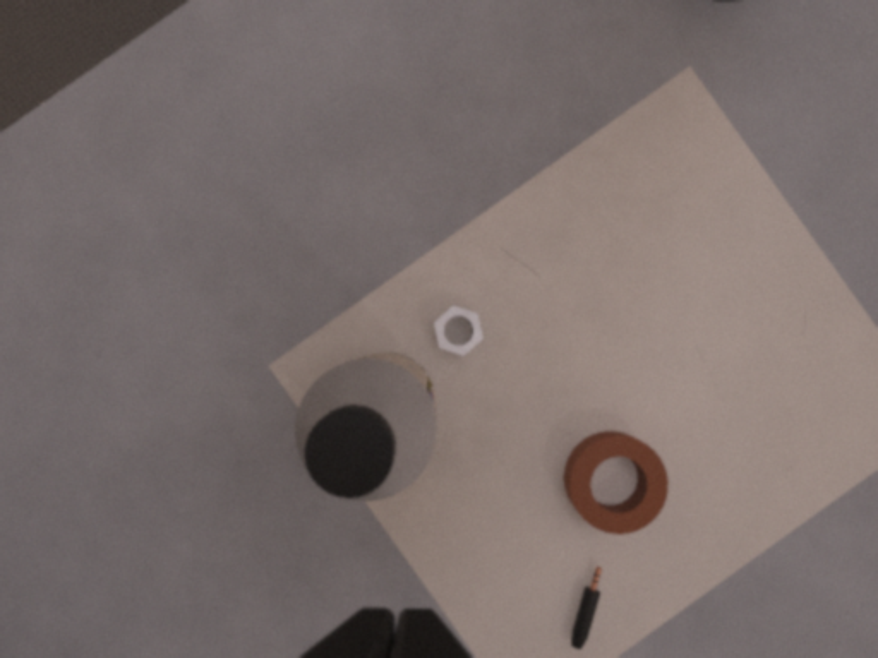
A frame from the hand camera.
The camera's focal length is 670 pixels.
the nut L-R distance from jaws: Right 0.9 inches
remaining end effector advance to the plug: 10.1 inches
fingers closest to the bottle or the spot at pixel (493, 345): The bottle
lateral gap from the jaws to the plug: Right 3.5 inches
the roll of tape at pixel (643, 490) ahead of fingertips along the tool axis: 9.9 inches
